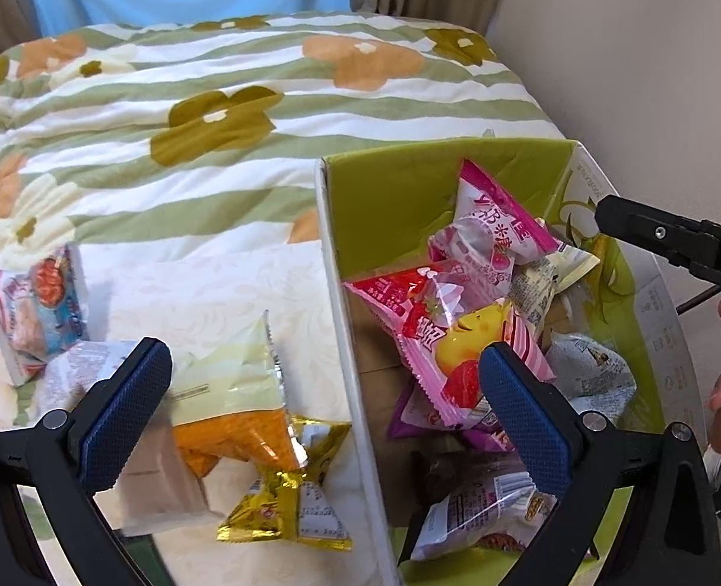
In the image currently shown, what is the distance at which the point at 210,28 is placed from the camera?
2.686 ft

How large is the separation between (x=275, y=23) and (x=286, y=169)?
0.63 metres

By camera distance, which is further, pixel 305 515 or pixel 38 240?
pixel 38 240

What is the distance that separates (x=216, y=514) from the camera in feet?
0.80

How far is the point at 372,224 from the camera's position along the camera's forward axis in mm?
299

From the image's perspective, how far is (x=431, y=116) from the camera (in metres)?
0.75

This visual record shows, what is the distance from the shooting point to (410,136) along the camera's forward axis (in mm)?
712

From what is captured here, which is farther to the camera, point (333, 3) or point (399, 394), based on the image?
point (333, 3)

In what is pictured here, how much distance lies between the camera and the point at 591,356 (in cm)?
24.1

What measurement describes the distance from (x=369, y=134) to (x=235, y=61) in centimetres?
40.9

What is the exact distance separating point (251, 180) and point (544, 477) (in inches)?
24.69

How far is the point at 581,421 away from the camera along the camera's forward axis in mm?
72

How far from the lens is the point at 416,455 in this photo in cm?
27.4

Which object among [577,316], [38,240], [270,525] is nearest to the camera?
[270,525]

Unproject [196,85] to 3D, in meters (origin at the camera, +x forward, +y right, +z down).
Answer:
(0.688, -0.378, -0.474)

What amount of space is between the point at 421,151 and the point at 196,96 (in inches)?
26.28

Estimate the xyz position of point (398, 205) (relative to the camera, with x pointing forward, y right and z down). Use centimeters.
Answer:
(29.3, 3.2, -7.1)

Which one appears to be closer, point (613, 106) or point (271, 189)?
point (271, 189)

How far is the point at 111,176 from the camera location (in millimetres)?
587

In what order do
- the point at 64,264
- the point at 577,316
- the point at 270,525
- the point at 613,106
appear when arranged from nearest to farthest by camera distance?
the point at 270,525 → the point at 64,264 → the point at 577,316 → the point at 613,106

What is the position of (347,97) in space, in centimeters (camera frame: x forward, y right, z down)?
(73.1, -2.3, -43.2)

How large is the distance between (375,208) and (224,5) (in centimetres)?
120.7

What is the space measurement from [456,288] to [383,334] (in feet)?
0.41
